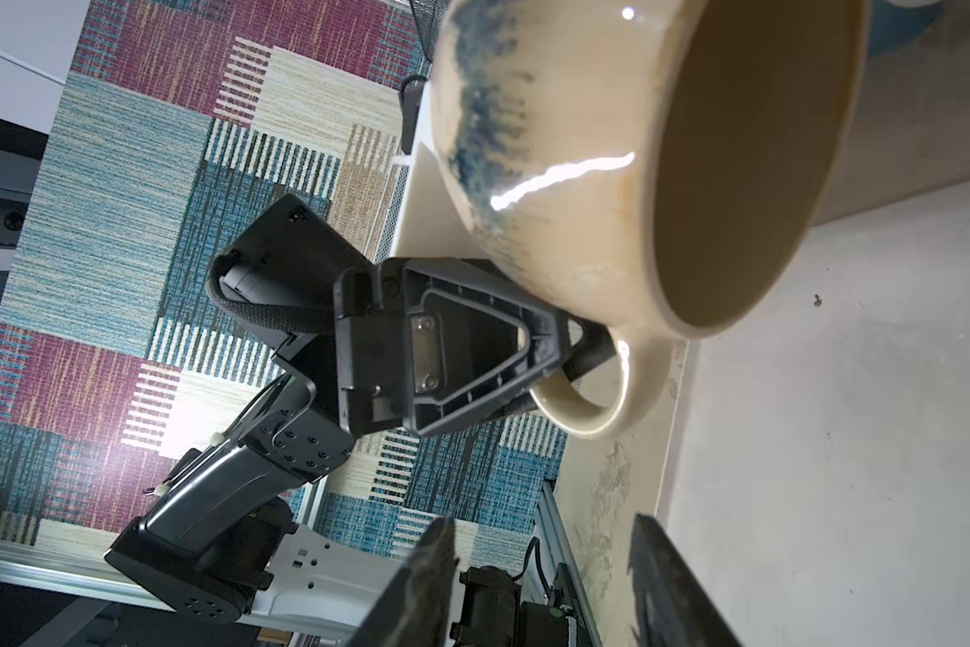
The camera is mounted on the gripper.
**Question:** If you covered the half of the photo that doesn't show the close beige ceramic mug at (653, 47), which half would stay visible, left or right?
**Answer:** right

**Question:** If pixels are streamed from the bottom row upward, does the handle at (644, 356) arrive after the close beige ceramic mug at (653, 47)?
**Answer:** no

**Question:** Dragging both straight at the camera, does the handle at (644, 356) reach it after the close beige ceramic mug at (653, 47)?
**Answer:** yes

